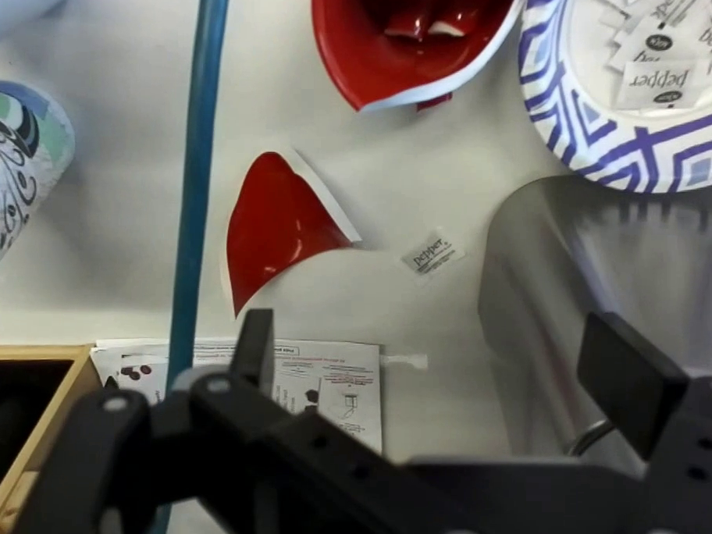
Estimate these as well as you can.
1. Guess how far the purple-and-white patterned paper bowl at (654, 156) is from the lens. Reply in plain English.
The distance between the lens and the purple-and-white patterned paper bowl at (654, 156) is 29.3 centimeters.
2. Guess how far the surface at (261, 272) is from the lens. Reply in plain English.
The distance between the lens and the surface at (261, 272) is 35.9 centimeters.
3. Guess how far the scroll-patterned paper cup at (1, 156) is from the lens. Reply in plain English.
The distance between the lens and the scroll-patterned paper cup at (1, 156) is 24.2 centimeters.
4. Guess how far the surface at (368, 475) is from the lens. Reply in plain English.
The distance between the lens and the surface at (368, 475) is 8.3 centimeters.
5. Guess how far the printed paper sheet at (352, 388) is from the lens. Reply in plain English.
The distance between the lens and the printed paper sheet at (352, 388) is 41.7 centimeters.
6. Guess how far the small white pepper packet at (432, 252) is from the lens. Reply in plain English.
The distance between the lens and the small white pepper packet at (432, 252) is 35.8 centimeters.
